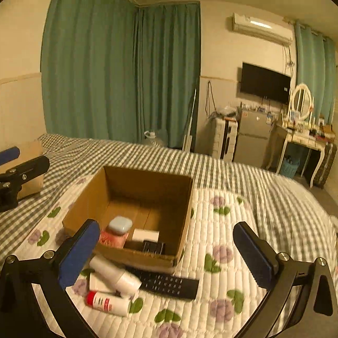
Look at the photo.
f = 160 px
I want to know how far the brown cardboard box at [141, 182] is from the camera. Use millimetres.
About 377 millimetres
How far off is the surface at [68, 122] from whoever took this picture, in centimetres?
About 111.2 centimetres
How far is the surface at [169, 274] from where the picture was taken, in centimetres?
About 25.1 centimetres
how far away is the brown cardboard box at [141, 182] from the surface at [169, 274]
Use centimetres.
About 21.7 centimetres
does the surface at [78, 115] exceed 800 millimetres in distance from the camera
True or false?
True
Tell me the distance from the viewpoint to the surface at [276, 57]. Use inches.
About 55.7 inches
